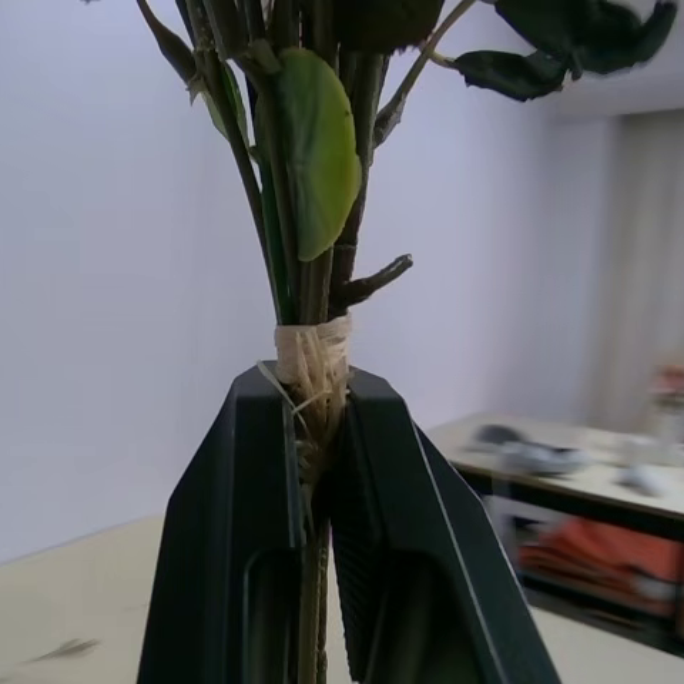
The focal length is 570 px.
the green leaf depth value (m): 0.07
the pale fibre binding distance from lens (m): 0.08
